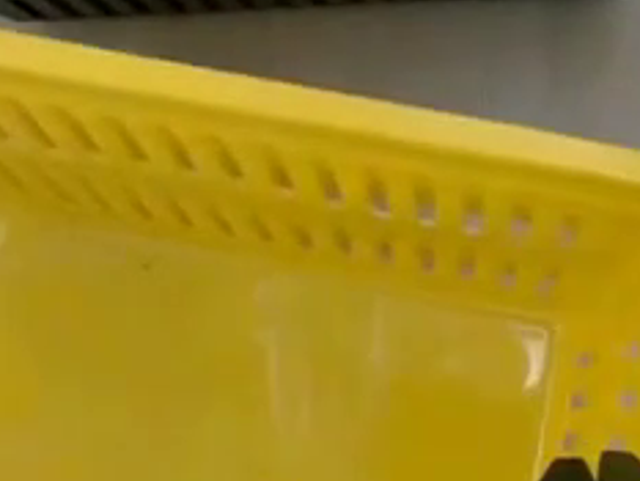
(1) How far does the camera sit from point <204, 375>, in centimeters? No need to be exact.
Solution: ~18 centimeters
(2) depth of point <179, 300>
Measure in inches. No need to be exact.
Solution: ~7 inches
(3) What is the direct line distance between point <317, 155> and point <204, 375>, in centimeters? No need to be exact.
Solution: ~7 centimeters
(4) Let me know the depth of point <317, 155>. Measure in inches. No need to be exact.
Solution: ~5 inches
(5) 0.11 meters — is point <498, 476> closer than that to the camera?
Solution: no
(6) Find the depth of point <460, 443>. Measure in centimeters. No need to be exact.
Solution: ~17 centimeters
